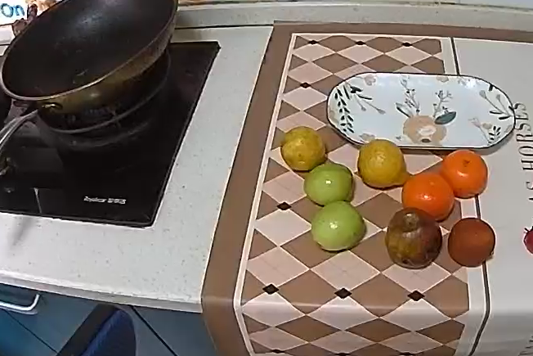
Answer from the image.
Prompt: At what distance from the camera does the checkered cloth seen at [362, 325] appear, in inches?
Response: about 22.2 inches

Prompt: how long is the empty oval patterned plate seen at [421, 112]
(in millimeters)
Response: about 289 millimeters

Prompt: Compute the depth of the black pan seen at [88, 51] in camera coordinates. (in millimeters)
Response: about 784 millimeters

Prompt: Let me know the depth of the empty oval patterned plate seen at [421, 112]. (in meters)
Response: about 0.749 meters

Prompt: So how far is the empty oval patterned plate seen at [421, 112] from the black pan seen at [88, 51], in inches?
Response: about 22.7 inches

